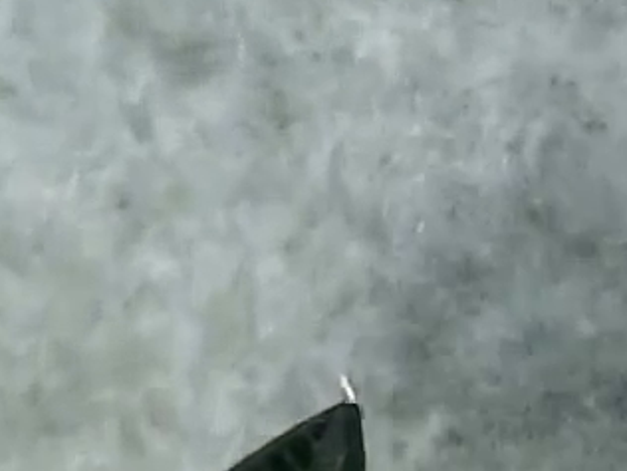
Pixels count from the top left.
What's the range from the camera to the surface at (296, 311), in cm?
13.2 cm.
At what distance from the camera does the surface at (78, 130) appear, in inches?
5.1 in.
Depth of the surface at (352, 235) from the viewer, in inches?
5.1 in.
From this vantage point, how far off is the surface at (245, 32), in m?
0.123 m.
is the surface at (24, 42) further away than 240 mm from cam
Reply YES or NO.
NO.
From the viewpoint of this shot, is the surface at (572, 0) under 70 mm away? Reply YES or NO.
NO.
